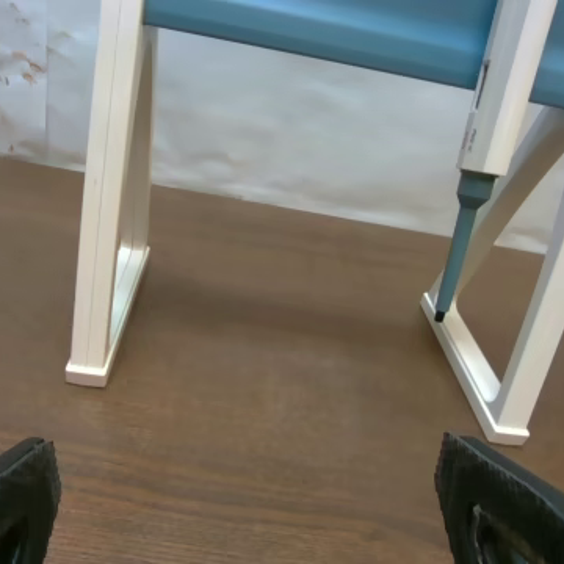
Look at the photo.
how much to move the arm left or right and up or down so it lines up with the blue bar located at (331,35)
[1] left: 3.9 cm; down: 6.5 cm
[2] right: 3.9 cm; down: 6.5 cm
[3] left: 3.9 cm; up: 6.5 cm
[4] right: 3.9 cm; up: 6.5 cm
[4] right: 3.9 cm; up: 6.5 cm
How far must the jaws travel forward to reach the level of the blue bar located at (331,35)?
[1] 23.7 cm
[2] 39.3 cm
[1] 23.7 cm
